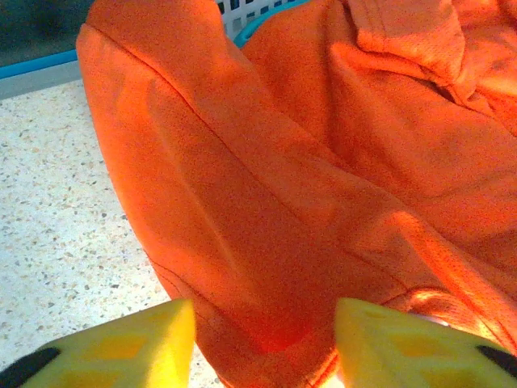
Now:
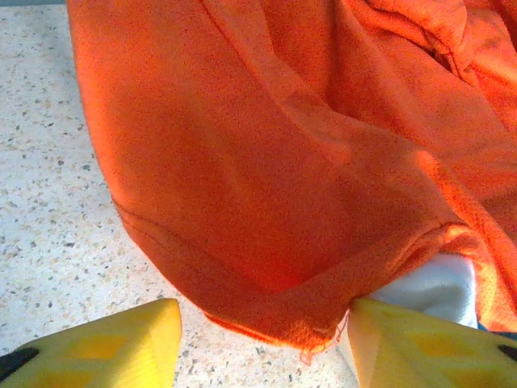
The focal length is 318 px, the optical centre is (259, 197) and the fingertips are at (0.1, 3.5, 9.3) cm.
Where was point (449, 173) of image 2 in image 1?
[429, 230]
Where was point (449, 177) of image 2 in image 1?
[430, 234]
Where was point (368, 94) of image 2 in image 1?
[364, 137]
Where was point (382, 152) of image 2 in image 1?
[361, 214]
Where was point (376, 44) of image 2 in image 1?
[369, 86]
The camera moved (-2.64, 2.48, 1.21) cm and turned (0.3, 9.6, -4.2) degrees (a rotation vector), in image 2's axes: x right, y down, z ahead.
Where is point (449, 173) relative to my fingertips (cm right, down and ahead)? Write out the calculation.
Same point in image 1: (429, 230)
Lens distortion: small
Without the rotation = (429, 230) rotated by (-0.3, -9.6, 4.2) degrees = (363, 239)
Shift in x = 363 - 449 = -86 px
Pixels from centre = 363 - 259 = 104 px
Depth = (focal length · move right - pixels from centre · move ahead) / shift = (318 · (-2.64) - 104 · 1.21) / (-86) = (-839.52 - 125.84) / (-86) = -965.36 / (-86) = 11.2 cm
Right of the camera = (x - centre x) · depth / focal length = (449 - 259) · 11.2 / 318 = 6.7 cm
Down from the camera = (y - centre y) · depth / focal length = (173 - 197) · 11.2 / 318 = -0.8 cm
Offset = (right, down, depth) - fingertips = (6.7, -0.8, 11.2) - (0.1, 3.5, 9.3) = (6.6, -4.3, 1.9) cm
Between the fingers? no
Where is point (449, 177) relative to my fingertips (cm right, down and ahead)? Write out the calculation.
Same point in image 1: (430, 234)
Lens distortion: small
Without the rotation = (430, 234) rotated by (-0.3, -9.6, 4.2) degrees = (364, 243)
Shift in x = 364 - 449 = -85 px
Pixels from centre = 364 - 259 = 105 px
Depth = (focal length · move right - pixels from centre · move ahead) / shift = (318 · (-2.64) - 105 · 1.21) / (-85) = (-839.52 - 127.05) / (-85) = -966.57 / (-85) = 11.4 cm
Right of the camera = (x - centre x) · depth / focal length = (449 - 259) · 11.4 / 318 = 6.8 cm
Down from the camera = (y - centre y) · depth / focal length = (177 - 197) · 11.4 / 318 = -0.7 cm
Offset = (right, down, depth) - fingertips = (6.8, -0.7, 11.4) - (0.1, 3.5, 9.3) = (6.7, -4.2, 2.1) cm
Between the fingers? no
